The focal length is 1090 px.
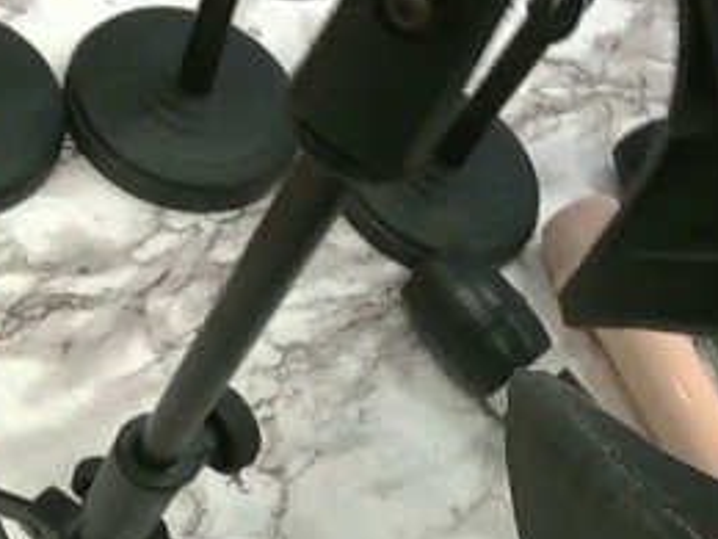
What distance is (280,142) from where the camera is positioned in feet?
1.638

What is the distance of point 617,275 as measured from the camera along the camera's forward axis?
0.339 meters

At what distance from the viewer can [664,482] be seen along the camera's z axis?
0.339 feet

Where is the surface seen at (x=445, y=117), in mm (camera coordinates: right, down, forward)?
(11, -19, 139)

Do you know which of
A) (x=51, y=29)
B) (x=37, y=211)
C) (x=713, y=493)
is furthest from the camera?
(x=51, y=29)

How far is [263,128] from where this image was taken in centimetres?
49.6

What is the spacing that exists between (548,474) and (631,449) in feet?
0.056

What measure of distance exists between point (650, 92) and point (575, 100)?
6.0 centimetres

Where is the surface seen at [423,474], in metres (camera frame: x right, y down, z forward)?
(0.026, 0.084, 0.451)

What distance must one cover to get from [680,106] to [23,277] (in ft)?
0.855

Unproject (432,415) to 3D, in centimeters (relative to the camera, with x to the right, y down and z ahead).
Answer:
(3.0, 6.3, 46.9)

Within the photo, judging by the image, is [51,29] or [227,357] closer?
[227,357]

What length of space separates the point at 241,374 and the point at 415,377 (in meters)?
0.080

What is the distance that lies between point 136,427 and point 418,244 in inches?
10.91

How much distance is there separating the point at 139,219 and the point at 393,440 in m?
0.143

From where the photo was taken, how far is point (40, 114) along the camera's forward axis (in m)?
0.453

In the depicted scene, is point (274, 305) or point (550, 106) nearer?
point (274, 305)

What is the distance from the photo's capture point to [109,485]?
245 millimetres

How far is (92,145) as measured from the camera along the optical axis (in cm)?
46.4

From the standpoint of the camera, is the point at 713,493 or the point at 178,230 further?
the point at 178,230

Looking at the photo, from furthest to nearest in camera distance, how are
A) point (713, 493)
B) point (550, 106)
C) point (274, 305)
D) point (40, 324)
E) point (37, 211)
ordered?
1. point (550, 106)
2. point (37, 211)
3. point (40, 324)
4. point (274, 305)
5. point (713, 493)

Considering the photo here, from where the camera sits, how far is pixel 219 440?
25.2 centimetres

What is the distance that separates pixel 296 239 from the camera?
6.75 inches
